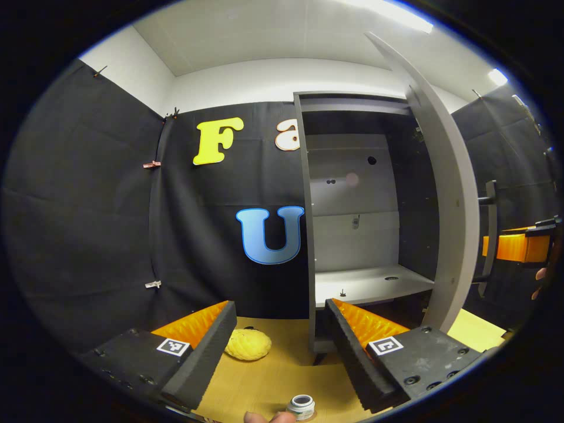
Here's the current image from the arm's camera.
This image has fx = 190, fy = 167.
is pixel 370,190 more distant from the lens than pixel 178,189
Reply YES or NO.
NO
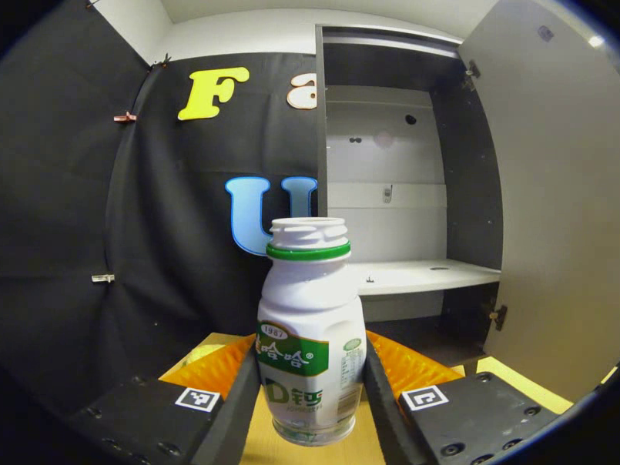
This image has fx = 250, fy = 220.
is pixel 308,379 more distant from the lens than pixel 296,61
Reply YES or NO.
NO
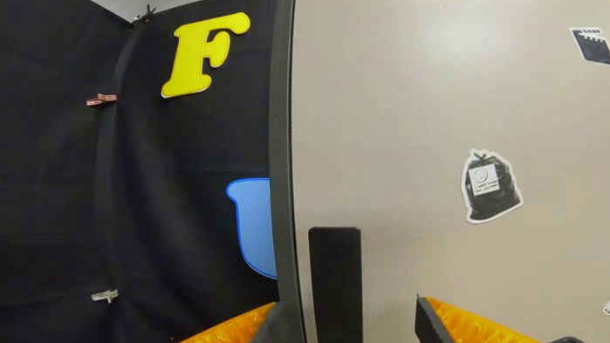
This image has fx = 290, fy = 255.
is pixel 538,237 more distant from the lens than pixel 113,219
Reply YES or NO.
NO
